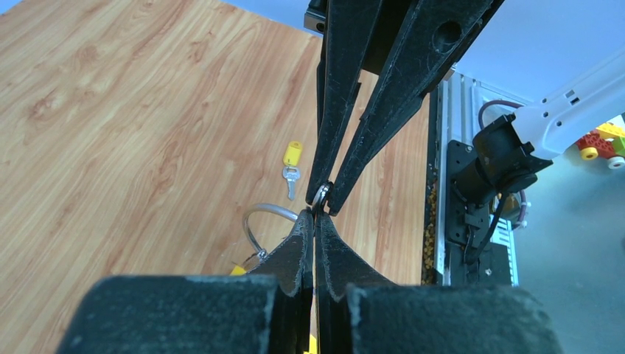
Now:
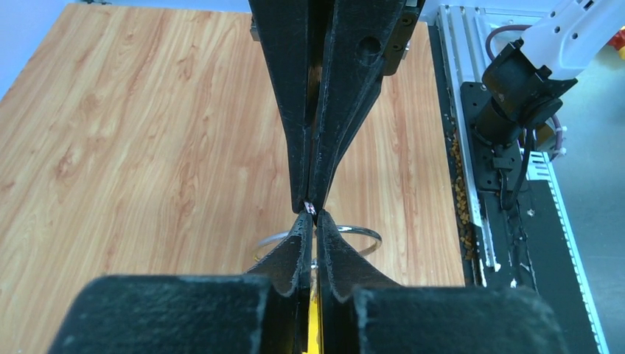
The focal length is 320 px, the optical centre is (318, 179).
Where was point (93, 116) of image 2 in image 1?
[89, 68]
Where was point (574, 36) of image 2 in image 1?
[558, 124]
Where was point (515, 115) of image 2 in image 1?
[495, 179]
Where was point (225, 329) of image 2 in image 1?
on the gripper
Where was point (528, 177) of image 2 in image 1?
[492, 239]
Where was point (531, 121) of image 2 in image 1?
[507, 188]
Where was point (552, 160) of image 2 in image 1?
[513, 229]
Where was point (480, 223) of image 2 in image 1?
[442, 270]
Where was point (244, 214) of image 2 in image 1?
[221, 206]
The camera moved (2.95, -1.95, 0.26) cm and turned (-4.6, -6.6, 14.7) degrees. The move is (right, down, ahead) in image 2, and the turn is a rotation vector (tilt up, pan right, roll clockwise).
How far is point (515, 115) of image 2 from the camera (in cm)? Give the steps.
Same point in image 1: (495, 179)
Lens distortion: small
Corrected for the turn = (495, 179) rotated by (4.6, 6.6, -14.7) degrees = (538, 99)
Parallax in x = 538 − 515 = 23 px
Pixels from centre = 538 − 318 = 220 px
Depth = (focal length × move right − pixels from centre × move ahead) / parallax = (320 × 2.95 − 220 × 0.26) / 23 = (944 − 57.2) / 23 = 886.8 / 23 = 38.6 cm
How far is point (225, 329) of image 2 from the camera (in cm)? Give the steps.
Same point in image 1: it moves with the camera, so can't triangulate
Estimated depth ≈ 3.1 cm
